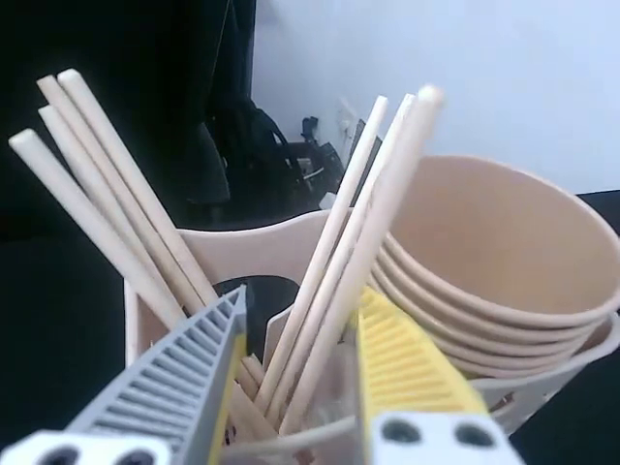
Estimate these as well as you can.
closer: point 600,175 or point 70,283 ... Point 70,283
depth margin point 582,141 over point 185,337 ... 61 cm
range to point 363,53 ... 135 cm
